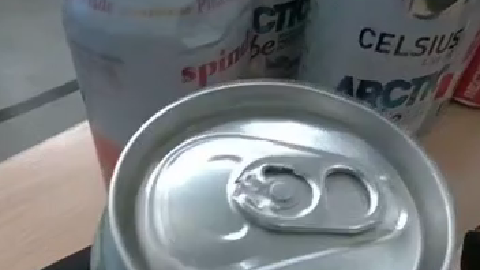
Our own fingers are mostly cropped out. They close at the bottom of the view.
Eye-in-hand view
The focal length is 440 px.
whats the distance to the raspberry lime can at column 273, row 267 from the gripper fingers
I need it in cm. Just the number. 3.8
